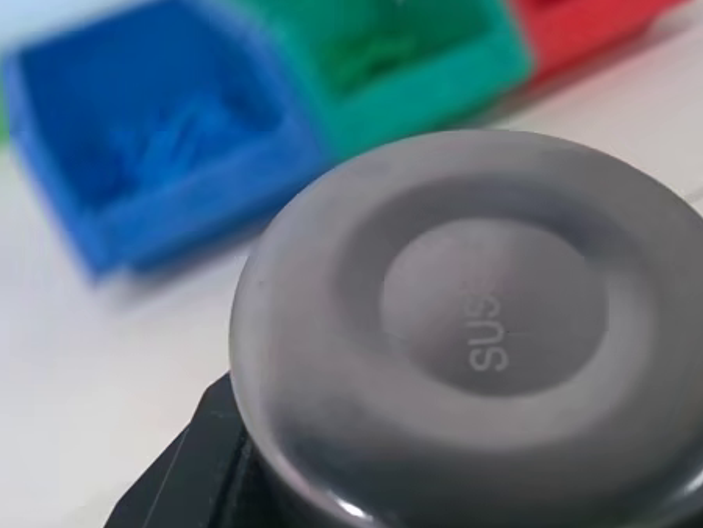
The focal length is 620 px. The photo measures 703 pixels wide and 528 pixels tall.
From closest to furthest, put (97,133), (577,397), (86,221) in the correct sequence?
(577,397) < (86,221) < (97,133)

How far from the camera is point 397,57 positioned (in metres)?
0.404

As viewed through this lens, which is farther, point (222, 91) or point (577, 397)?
point (222, 91)

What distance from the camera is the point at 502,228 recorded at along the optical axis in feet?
0.215

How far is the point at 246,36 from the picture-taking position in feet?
1.053

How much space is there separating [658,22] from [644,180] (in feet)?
1.289

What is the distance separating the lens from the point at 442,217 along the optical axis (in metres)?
0.067

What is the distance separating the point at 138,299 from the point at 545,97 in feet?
0.808

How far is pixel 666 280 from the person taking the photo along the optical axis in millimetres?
59

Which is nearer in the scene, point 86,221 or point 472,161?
point 472,161

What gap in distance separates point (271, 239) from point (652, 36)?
396mm

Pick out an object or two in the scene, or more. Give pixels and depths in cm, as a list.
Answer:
- silvery metal cup (502, 353): 5.8 cm

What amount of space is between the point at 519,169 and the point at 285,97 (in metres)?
0.250

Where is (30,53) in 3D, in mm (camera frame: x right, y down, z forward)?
(-177, -116, 365)

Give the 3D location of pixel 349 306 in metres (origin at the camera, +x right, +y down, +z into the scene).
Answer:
(0.000, 0.004, 0.062)

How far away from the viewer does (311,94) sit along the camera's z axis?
30.6 cm

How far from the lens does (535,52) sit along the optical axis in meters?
0.326

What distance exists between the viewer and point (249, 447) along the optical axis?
0.219 feet
